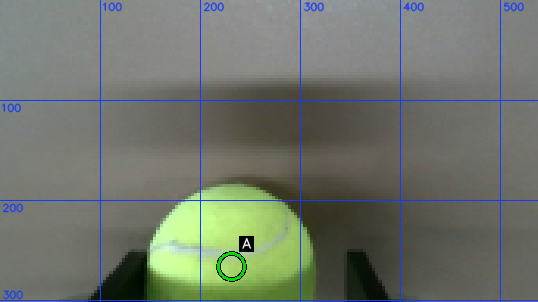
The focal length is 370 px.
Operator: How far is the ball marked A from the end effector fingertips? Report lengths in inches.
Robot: 1.7 inches
